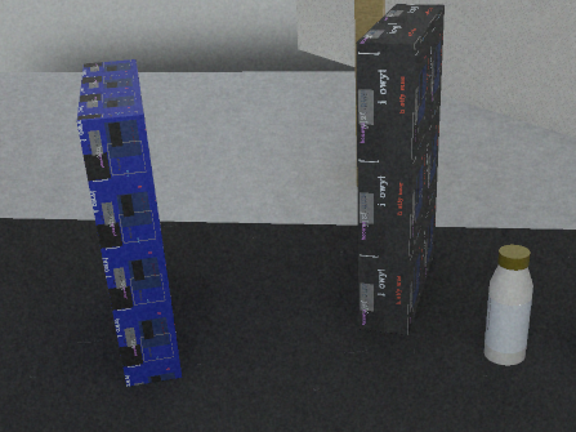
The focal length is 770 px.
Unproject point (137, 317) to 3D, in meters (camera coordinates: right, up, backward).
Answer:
(-0.146, -0.099, -0.749)

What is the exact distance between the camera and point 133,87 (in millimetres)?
752

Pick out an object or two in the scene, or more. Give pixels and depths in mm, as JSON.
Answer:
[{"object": "bottle", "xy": [509, 307], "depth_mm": 746}, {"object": "box", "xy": [128, 219], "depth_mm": 707}]

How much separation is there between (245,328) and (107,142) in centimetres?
29.0

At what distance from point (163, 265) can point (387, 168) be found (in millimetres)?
238

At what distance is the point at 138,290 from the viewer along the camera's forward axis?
29.04 inches

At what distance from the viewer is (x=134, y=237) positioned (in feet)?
2.346

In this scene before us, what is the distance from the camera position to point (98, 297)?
0.948 meters

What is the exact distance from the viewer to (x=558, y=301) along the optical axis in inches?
34.71

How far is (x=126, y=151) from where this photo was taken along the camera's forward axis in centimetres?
68.1

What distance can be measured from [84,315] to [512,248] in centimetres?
49.6

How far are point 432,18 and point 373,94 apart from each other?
132 mm

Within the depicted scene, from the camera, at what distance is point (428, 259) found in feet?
3.114

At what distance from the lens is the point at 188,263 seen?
1016mm

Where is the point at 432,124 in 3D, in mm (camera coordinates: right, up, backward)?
(162, 103, -865)
